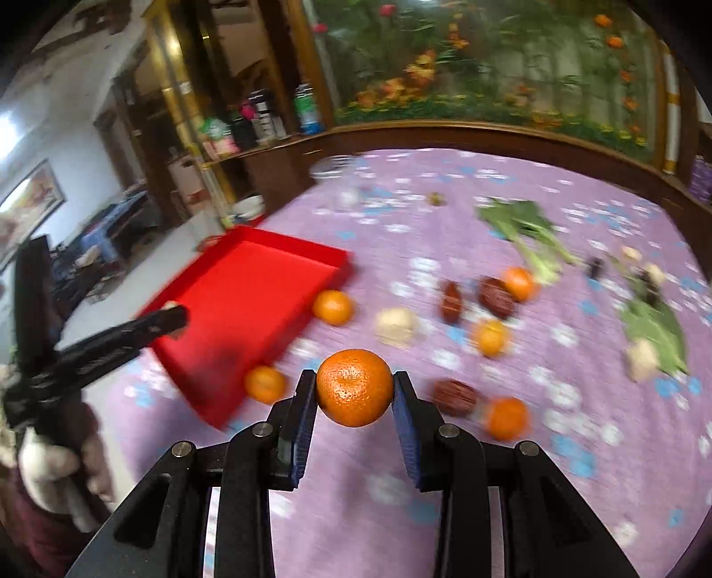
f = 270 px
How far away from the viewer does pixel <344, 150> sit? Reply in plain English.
Roughly 1360 mm from the viewpoint.
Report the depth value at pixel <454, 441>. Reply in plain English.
71 mm, roughly.
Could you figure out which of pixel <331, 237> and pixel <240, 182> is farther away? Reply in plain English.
Probably pixel <240, 182>.
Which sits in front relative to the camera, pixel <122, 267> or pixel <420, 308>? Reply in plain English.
It looks like pixel <420, 308> is nearer.
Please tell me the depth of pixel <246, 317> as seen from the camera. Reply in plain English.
About 313 mm from the camera.
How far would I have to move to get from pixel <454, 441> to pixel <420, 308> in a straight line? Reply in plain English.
Around 210 mm.
